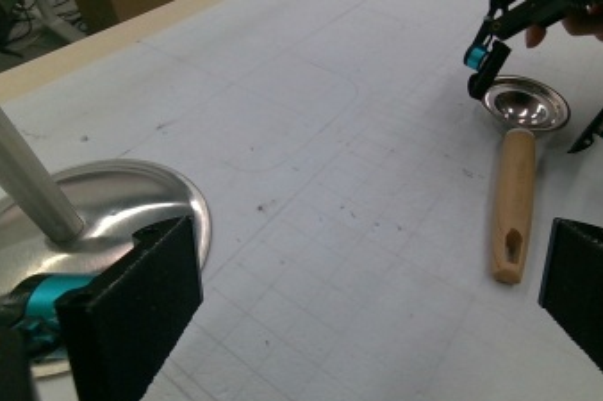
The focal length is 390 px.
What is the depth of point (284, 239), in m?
0.24
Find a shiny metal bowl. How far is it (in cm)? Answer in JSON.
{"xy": [521, 102], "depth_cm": 31.6}
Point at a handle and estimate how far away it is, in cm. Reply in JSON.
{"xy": [514, 191], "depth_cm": 24.2}
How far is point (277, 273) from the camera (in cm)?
22.1
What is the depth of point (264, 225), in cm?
24.2
